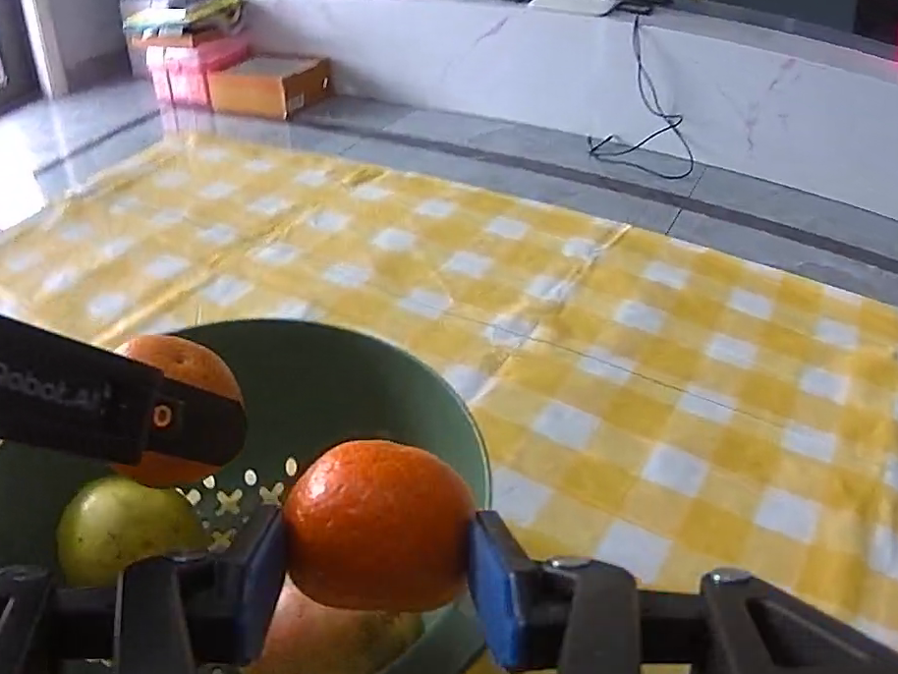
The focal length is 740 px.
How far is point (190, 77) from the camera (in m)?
2.063
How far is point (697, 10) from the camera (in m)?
1.545
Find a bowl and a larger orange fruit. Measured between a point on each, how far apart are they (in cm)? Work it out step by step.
Bowl: at (316, 384), depth ≈ 32.5 cm
Larger orange fruit: at (376, 517), depth ≈ 13.2 cm
Gap across the image ≈ 3.1 cm
Depth gap = 32.5 − 13.2 = 19.3 cm
Straight-line distance = √(gap across the image² + depth gap²) = √(3.1² + 19.3²) = 19.5 cm
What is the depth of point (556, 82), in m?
1.638
